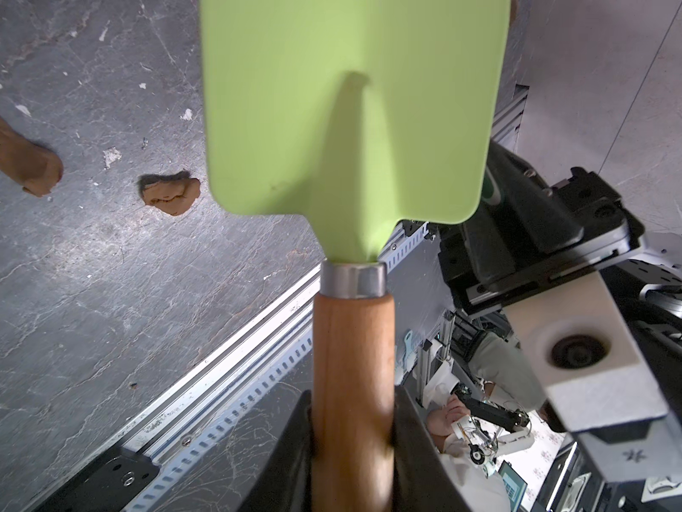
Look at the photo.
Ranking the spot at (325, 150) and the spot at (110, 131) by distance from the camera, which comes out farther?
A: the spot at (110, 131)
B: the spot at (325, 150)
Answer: A: the spot at (110, 131)
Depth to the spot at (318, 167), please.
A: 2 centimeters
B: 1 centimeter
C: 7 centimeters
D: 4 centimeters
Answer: C: 7 centimeters
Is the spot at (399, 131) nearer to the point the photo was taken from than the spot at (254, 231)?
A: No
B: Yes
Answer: B: Yes
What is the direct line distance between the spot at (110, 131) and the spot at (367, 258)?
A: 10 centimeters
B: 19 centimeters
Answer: B: 19 centimeters
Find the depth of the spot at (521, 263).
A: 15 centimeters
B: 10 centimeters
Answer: A: 15 centimeters
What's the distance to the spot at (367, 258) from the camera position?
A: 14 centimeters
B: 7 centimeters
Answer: B: 7 centimeters
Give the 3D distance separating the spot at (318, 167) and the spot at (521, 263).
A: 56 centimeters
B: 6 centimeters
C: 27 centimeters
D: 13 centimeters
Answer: D: 13 centimeters
